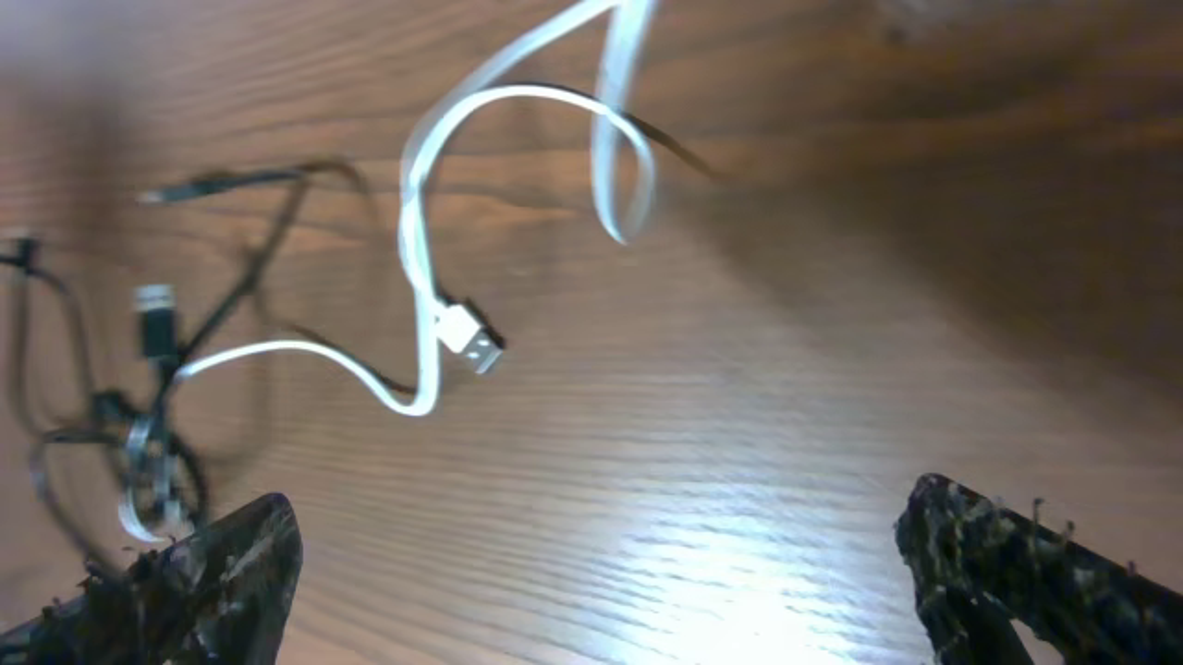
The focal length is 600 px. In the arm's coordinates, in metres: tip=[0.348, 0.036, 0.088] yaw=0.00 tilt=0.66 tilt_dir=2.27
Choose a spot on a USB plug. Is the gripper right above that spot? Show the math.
USB plug: pixel (470, 340)
Where the gripper would land: (732, 463)
Gap right in the image ≈ -0.098 m
Gap up in the image ≈ 0.040 m
Image right, in the arm's axes = (cos(yaw), sin(yaw)) = (cos(0.00), sin(0.00)) = (1.000, 0.000)
Image up, in the arm's axes = (-sin(yaw), cos(yaw)) = (0.000, 1.000)
Move = gap right × image right + gap up × image up = -0.098 × (1.000, 0.000) + 0.040 × (0.000, 1.000) = (-0.098, 0.040) m
Target = tip + move = (0.348, 0.036) + (-0.098, 0.040) = (0.250, 0.076) m
Distance to move = √((-0.098)² + 0.040²) = 0.106 m
Lined up (within 0.02 m)? 0.106 ≥ 0.02, so no
